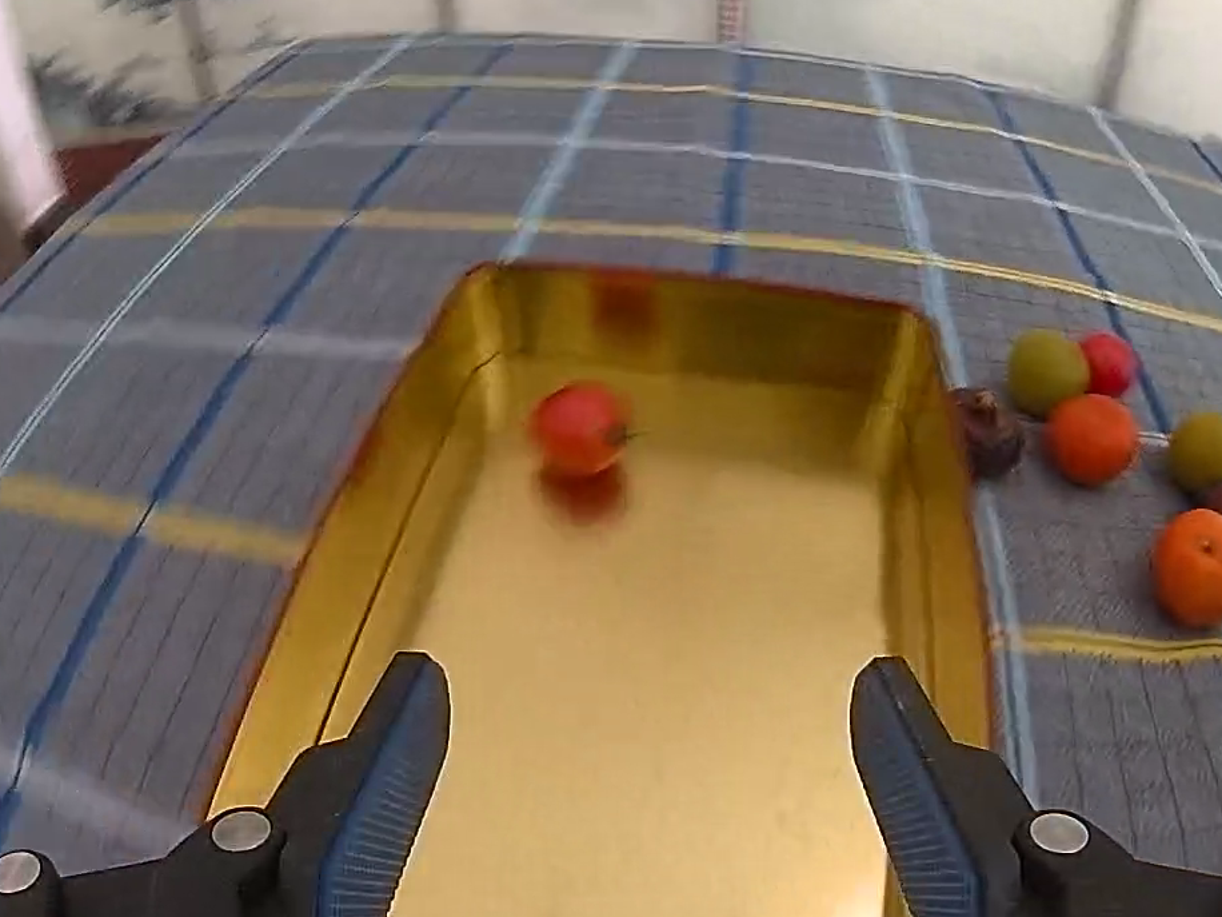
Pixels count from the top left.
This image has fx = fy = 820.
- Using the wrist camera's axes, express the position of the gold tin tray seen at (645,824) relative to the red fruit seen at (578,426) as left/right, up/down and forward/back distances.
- Right 22 mm; down 108 mm; back 70 mm.
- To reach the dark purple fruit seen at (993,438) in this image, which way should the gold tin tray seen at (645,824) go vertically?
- Up.
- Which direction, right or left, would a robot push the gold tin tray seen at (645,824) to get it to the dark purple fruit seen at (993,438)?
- Right.
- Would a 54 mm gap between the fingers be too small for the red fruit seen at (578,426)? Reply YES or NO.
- NO.
